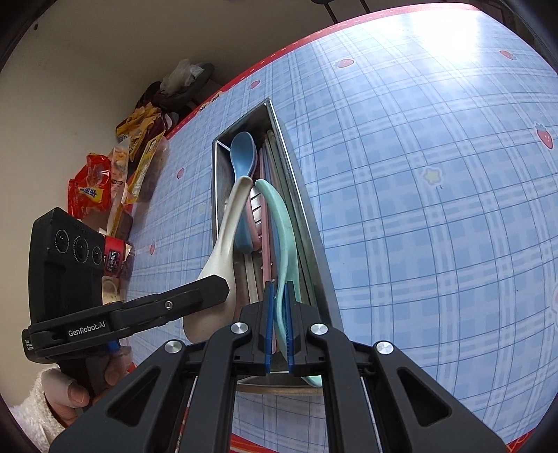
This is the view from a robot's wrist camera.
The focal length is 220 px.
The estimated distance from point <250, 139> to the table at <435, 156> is 8 inches.
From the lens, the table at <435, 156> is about 5 inches away.
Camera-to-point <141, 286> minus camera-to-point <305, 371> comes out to 12 inches.
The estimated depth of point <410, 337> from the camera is 5 inches.
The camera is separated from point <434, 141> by 5 inches.
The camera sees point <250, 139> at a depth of 9 inches.
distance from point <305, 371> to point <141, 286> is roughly 17 inches
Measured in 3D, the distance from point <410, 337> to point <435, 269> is 2 inches.
